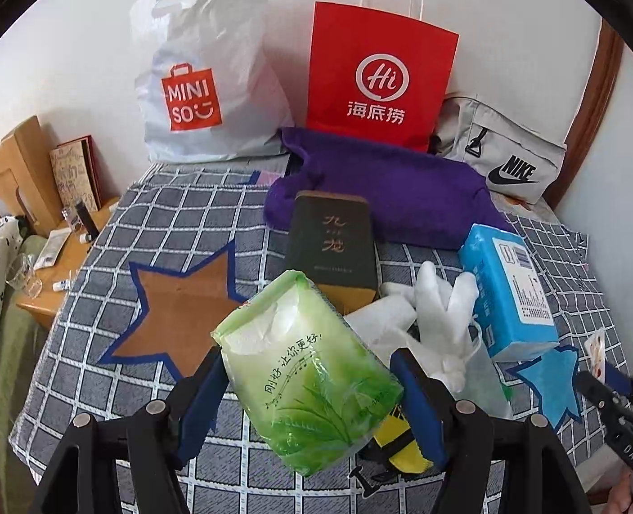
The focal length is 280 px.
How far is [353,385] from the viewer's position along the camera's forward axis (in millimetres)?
90

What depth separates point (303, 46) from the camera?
1.323 feet

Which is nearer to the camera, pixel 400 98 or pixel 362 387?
pixel 362 387

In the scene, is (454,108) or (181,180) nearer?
(181,180)

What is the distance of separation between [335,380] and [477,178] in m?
0.479

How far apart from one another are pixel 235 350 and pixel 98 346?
0.210m

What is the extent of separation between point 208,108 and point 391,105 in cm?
28.7

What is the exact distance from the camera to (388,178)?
431 mm

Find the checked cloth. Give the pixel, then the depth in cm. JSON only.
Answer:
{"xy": [90, 373], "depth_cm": 17.9}

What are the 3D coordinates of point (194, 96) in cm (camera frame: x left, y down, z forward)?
(16.2, -22.2, 30.2)

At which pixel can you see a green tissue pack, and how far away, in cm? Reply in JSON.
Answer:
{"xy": [310, 373], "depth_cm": 9.3}

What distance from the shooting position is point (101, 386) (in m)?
0.175

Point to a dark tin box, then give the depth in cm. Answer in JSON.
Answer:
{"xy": [333, 247], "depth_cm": 23.7}

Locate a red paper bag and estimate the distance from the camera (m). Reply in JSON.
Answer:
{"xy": [382, 76], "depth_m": 0.362}

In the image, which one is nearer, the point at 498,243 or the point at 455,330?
the point at 455,330

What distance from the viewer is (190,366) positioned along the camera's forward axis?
21.0cm

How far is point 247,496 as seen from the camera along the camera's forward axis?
0.146 m

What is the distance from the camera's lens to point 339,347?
98 mm

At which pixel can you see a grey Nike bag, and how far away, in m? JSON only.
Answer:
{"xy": [504, 157], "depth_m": 0.423}

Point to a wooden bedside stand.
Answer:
(58,265)

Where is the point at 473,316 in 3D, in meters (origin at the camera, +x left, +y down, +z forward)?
(-0.182, 0.065, 0.276)

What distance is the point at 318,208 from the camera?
0.884ft

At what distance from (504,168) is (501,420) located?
540 mm
